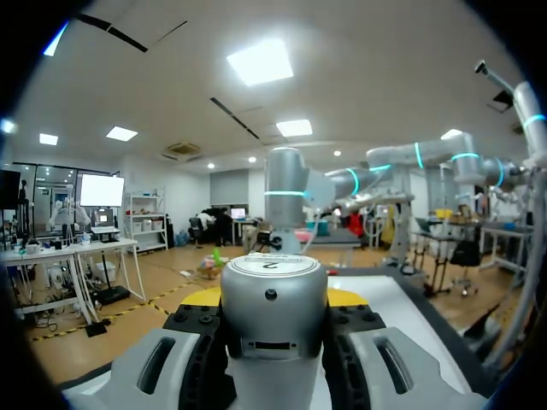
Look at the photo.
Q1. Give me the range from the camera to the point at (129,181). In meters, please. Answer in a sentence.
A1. Seen from the camera, the point at (129,181) lies at a depth of 3.43 metres.

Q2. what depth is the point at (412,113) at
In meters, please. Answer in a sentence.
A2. The distance between the lens and the point at (412,113) is 2.08 metres.

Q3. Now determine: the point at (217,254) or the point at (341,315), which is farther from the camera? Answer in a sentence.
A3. Seen from the camera, of the point at (217,254) and the point at (341,315) the further one is the point at (217,254).

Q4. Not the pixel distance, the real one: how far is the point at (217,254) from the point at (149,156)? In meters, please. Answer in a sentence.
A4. From the point at (217,254) to the point at (149,156) it is 3.58 metres.

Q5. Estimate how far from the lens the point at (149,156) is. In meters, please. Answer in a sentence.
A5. Seen from the camera, the point at (149,156) lies at a depth of 3.88 metres.

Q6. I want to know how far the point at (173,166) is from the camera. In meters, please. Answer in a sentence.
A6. The image puts the point at (173,166) at a depth of 4.66 metres.

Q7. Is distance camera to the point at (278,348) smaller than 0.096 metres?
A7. Yes

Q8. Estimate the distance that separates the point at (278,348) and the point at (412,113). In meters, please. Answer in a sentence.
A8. Measured in 3D, the distance from the point at (278,348) to the point at (412,113) is 3.49 metres.

